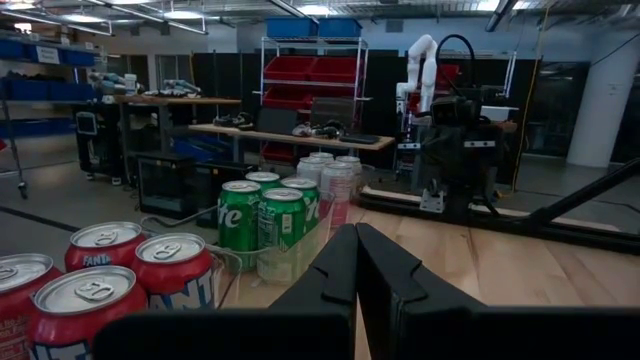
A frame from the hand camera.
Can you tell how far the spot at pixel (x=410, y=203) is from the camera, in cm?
79.2 cm.
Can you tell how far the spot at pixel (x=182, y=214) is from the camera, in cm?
299.6 cm.
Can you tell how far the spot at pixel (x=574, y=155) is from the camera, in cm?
437.8 cm.
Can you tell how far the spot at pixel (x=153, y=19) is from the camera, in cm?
493.0 cm.
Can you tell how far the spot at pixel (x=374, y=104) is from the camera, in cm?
360.5 cm.
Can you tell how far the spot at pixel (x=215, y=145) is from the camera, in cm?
354.0 cm.
